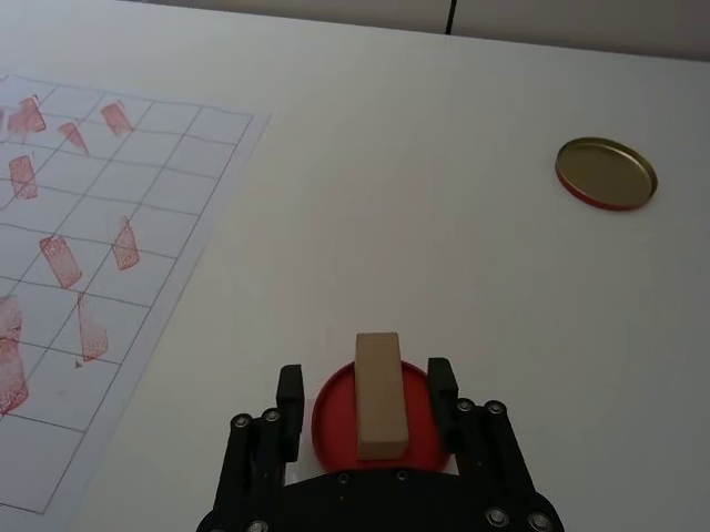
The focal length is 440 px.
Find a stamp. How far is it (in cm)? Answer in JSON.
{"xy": [377, 392], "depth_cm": 17.4}
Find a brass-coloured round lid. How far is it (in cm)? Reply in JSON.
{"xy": [605, 171], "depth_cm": 28.8}
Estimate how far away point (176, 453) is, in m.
0.193
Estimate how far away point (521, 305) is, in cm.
24.0
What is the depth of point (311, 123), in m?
0.306
